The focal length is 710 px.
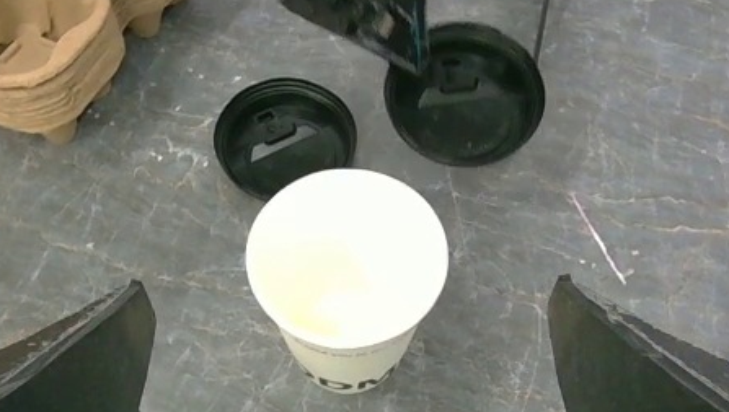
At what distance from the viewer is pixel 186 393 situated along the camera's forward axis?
1.272ft

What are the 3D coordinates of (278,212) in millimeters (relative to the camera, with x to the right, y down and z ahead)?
(-39, 3, 321)

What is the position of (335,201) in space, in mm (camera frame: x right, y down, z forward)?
(-14, -2, 333)

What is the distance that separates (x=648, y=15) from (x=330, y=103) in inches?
10.60

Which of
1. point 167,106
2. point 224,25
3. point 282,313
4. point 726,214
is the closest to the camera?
point 282,313

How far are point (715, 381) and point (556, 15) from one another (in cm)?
50.1

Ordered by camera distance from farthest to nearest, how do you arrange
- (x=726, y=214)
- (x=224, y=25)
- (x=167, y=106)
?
(x=224, y=25), (x=167, y=106), (x=726, y=214)

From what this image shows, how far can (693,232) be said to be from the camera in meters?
0.449

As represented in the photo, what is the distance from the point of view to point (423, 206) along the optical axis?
1.065 ft

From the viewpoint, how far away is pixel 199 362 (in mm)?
397

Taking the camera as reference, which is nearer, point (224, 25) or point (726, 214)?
point (726, 214)

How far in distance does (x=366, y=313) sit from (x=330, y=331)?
17 mm

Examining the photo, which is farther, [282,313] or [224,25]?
[224,25]

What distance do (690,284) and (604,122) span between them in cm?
12.8

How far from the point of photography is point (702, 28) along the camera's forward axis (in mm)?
547

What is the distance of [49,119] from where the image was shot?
426 millimetres

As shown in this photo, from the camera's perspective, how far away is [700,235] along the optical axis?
0.448m

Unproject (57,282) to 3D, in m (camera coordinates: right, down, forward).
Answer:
(-0.185, 0.046, 0.422)

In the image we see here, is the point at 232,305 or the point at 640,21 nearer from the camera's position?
the point at 232,305

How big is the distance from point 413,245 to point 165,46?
30.1 cm

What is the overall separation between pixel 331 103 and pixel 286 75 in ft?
0.183

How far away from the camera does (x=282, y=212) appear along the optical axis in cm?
32.2

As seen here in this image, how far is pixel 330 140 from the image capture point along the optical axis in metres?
0.473
